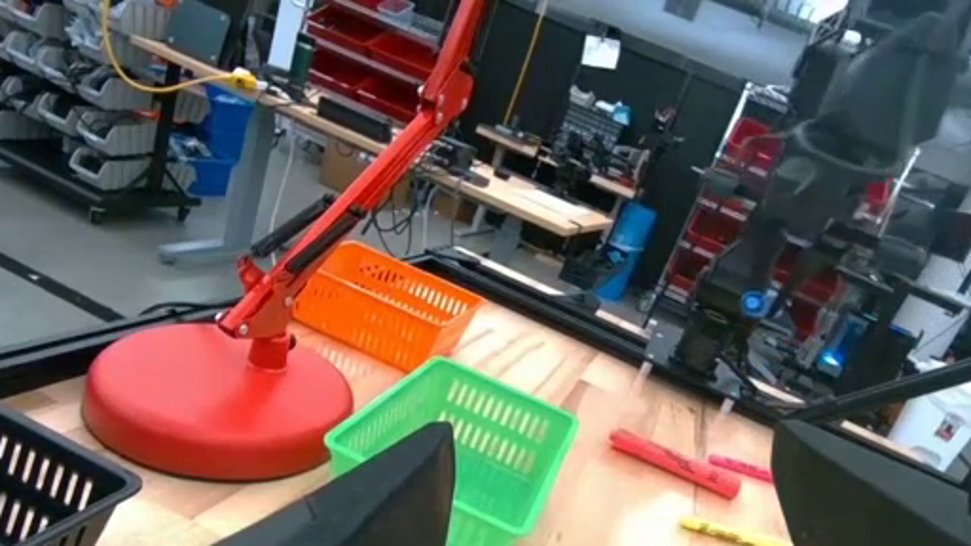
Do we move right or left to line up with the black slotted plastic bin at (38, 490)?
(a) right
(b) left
b
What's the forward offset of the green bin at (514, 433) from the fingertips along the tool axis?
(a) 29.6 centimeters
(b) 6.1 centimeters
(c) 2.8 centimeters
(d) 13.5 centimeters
a
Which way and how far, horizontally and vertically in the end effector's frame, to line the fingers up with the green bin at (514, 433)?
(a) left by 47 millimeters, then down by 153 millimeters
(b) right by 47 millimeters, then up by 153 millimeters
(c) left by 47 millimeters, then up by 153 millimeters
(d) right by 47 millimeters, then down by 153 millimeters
a
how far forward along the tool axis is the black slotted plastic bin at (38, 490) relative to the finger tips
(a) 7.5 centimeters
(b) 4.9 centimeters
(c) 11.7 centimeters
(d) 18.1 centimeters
c
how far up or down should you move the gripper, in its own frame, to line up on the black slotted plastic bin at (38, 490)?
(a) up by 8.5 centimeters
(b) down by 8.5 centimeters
b
